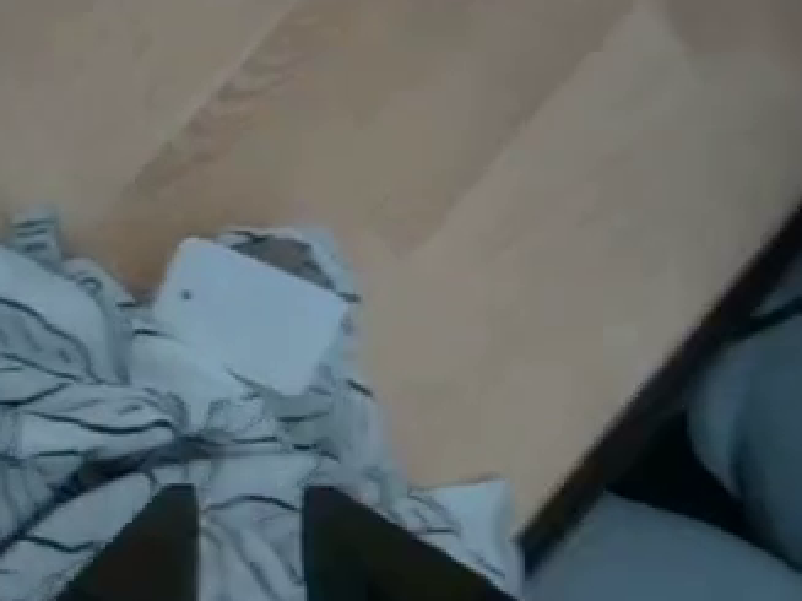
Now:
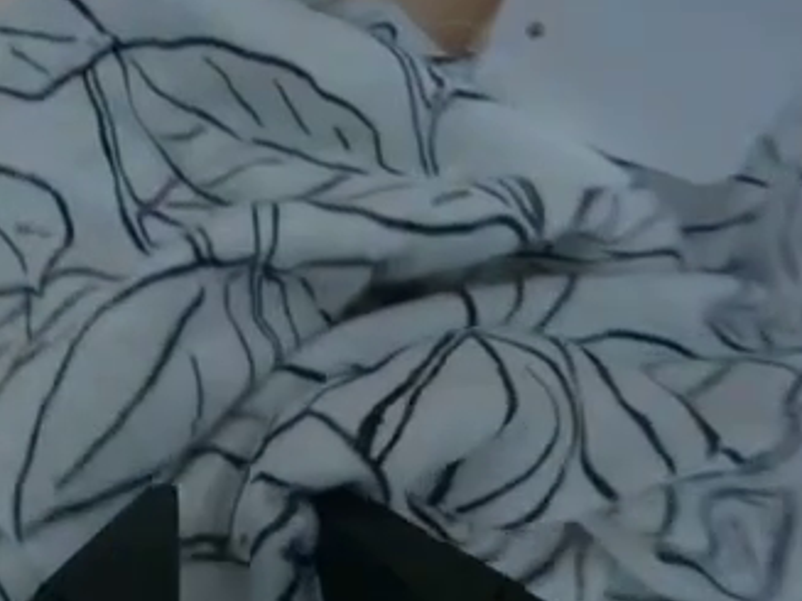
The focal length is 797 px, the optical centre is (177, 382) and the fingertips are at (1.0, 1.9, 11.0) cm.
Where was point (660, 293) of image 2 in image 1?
[271, 468]
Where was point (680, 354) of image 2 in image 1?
[285, 509]
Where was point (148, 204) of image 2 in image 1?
out of view
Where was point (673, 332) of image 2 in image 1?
[280, 494]
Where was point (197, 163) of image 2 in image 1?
out of view
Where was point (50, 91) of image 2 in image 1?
out of view
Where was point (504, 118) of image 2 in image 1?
[168, 348]
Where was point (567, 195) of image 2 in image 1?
[201, 405]
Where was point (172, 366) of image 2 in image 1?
out of view
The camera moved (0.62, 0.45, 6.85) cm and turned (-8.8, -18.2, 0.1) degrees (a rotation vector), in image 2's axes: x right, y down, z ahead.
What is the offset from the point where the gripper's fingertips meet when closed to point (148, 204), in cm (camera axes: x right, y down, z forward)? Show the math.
Same point in image 1: out of view, so can't triangulate
Depth by eye ≈ 15.5 cm
Right of the camera = (x - centre x) * depth / focal length = (148 - 177) * 15.5 / 797 = -0.6 cm
Down from the camera = (y - centre y) * depth / focal length = (204 - 382) * 15.5 / 797 = -3.5 cm
Offset = (right, down, depth) - fingertips = (-0.6, -3.5, 15.5) - (1.0, 1.9, 11.0) = (-1.6, -5.4, 4.5) cm
Would closing now pinch that exact spot? no
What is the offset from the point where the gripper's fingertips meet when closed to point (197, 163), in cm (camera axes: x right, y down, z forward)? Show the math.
Same point in image 1: out of view, so can't triangulate
Depth by eye ≈ 15.7 cm
Right of the camera = (x - centre x) * depth / focal length = (197 - 177) * 15.7 / 797 = 0.4 cm
Down from the camera = (y - centre y) * depth / focal length = (163 - 382) * 15.7 / 797 = -4.3 cm
Offset = (right, down, depth) - fingertips = (0.4, -4.3, 15.7) - (1.0, 1.9, 11.0) = (-0.6, -6.2, 4.7) cm
Would closing now pinch that exact spot? no
